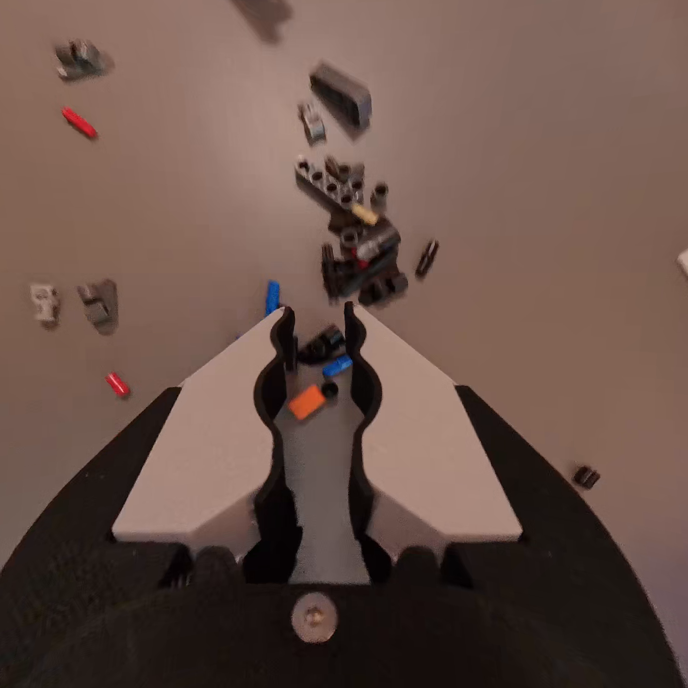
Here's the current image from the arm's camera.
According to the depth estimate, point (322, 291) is 17.9 cm from the camera.
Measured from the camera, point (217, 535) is 6.3 cm away.
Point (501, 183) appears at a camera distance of 19.0 cm.
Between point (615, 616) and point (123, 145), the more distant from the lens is point (123, 145).
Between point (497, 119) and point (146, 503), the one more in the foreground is point (146, 503).
